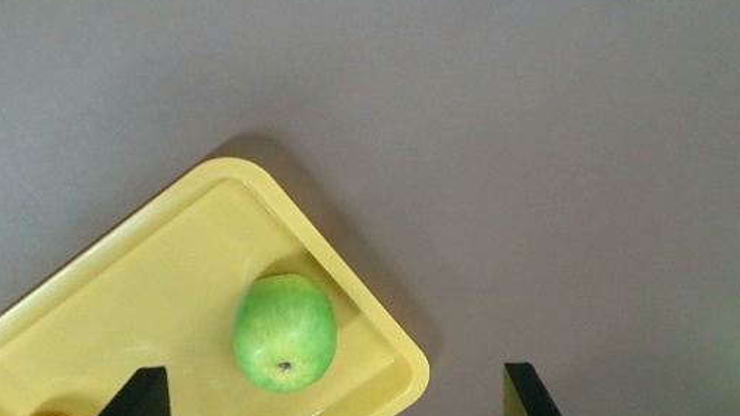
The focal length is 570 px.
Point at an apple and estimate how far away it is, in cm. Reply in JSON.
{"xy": [285, 321], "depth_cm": 39.1}
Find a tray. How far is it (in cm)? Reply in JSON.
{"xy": [147, 298], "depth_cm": 44.2}
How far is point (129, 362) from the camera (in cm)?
45.9
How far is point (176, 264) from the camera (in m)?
0.435
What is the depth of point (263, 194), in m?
0.397
